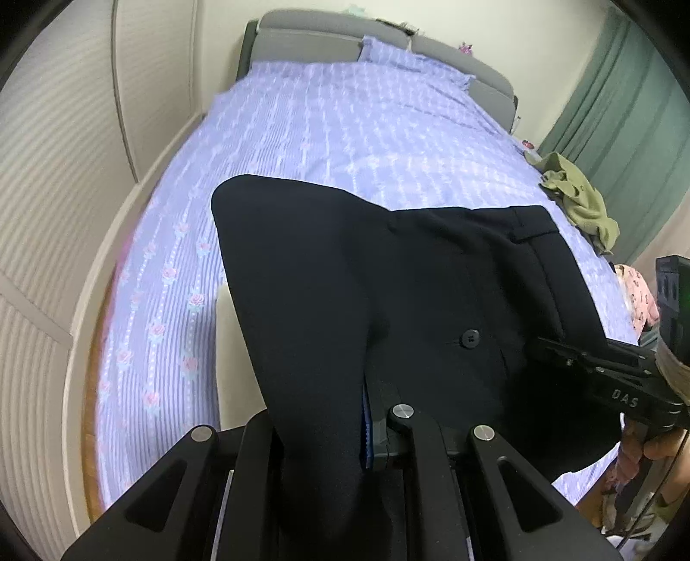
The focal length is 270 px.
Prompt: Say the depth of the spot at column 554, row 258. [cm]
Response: The camera is 16.7cm from the spot at column 554, row 258.

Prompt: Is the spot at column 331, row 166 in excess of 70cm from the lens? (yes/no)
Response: no

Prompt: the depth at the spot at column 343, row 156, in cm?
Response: I'd estimate 51.6cm.

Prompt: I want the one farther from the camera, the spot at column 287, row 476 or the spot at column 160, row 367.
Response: The spot at column 160, row 367 is further away.

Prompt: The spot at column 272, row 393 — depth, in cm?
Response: Roughly 7.7cm from the viewpoint.

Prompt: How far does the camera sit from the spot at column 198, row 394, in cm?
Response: Roughly 24.2cm.

